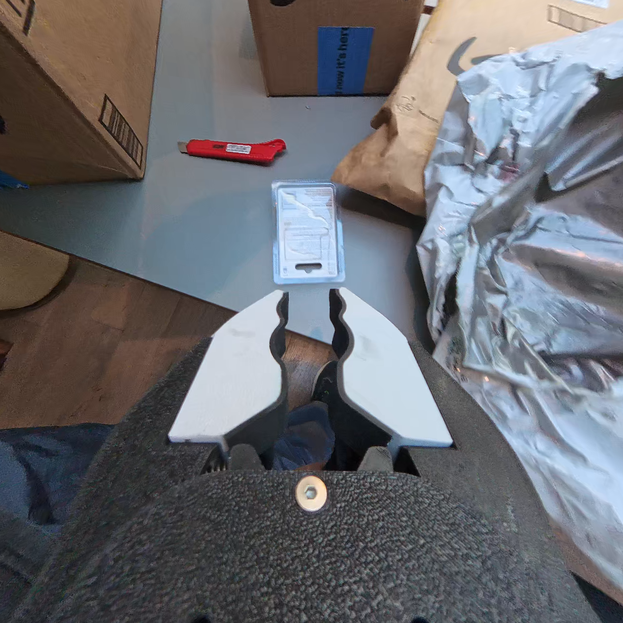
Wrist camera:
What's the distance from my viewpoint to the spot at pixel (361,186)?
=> 301 millimetres or so.
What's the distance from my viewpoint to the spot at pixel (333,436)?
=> 759 millimetres or so.
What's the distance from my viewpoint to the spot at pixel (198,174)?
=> 380 millimetres or so.
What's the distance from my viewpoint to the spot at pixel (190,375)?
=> 79 millimetres or so.
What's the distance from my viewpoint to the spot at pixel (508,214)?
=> 230 millimetres or so.
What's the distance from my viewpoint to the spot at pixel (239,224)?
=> 362 millimetres or so.
